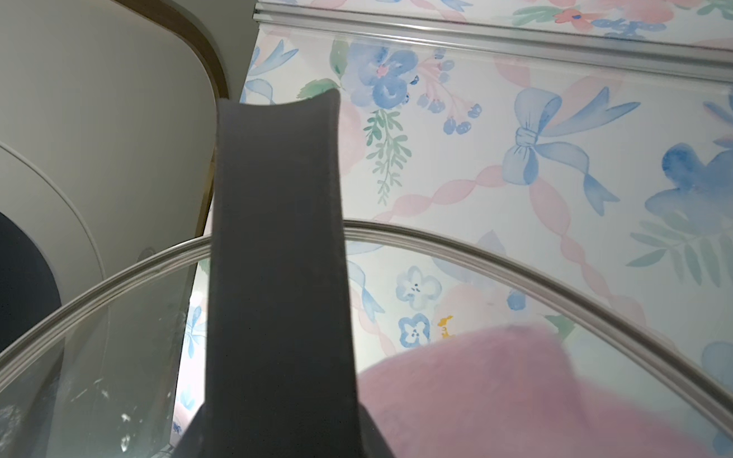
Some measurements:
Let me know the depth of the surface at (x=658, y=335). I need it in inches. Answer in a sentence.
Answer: The estimated depth of the surface at (x=658, y=335) from the camera is 25.2 in.
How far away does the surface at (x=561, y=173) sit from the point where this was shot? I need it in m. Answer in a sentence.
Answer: The surface at (x=561, y=173) is at a depth of 0.659 m.
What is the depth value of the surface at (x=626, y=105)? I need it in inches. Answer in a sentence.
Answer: From where the picture was taken, the surface at (x=626, y=105) is about 25.0 in away.
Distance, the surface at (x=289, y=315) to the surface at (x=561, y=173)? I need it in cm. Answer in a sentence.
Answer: distance from the surface at (x=289, y=315) to the surface at (x=561, y=173) is roughly 66.2 cm
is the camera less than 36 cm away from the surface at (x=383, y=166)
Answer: No.
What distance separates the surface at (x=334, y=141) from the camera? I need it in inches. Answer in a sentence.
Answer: From the viewpoint of this photo, the surface at (x=334, y=141) is 4.0 in away.
